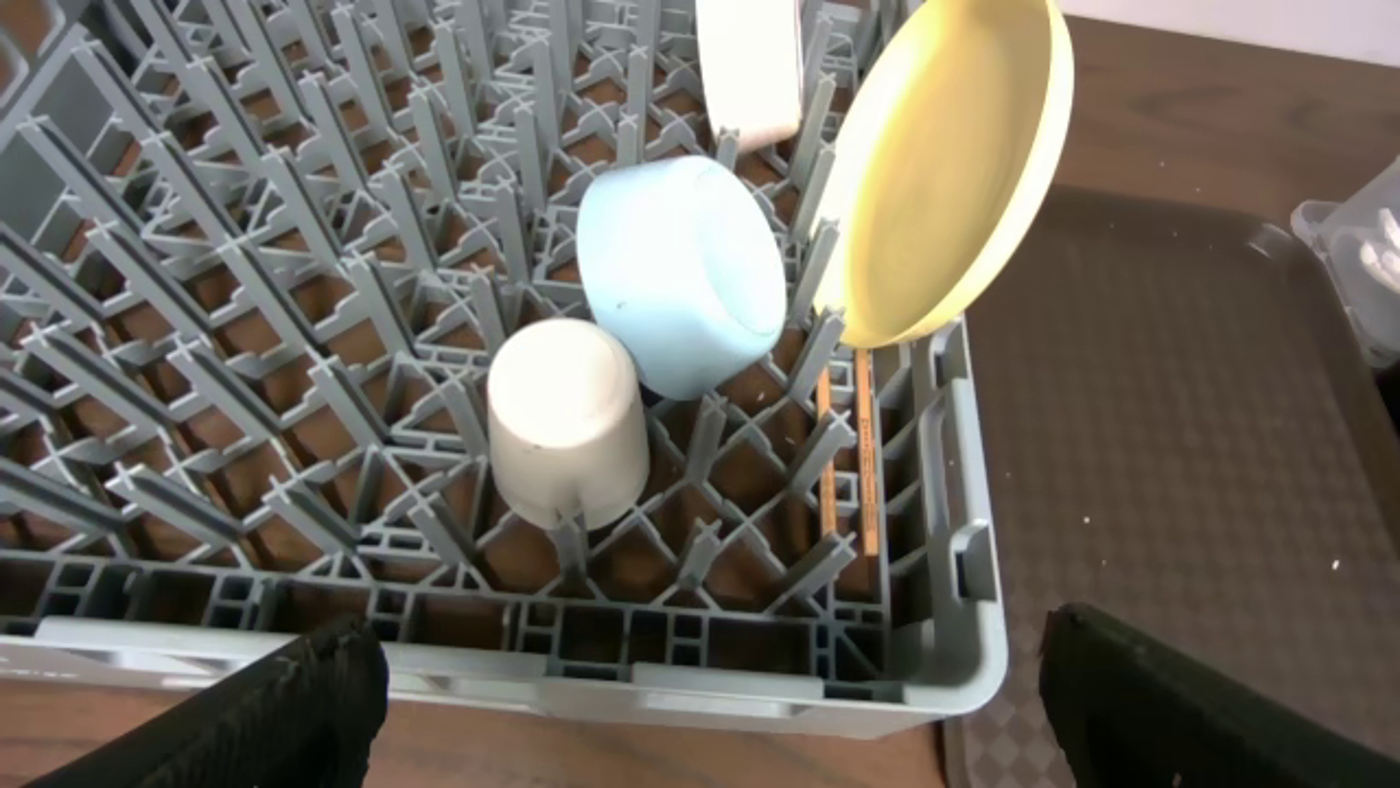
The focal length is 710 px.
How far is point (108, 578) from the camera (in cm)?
31.1
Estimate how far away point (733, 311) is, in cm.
31.3
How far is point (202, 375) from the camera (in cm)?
29.2
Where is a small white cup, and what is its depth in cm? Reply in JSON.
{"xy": [572, 458], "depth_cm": 27.4}
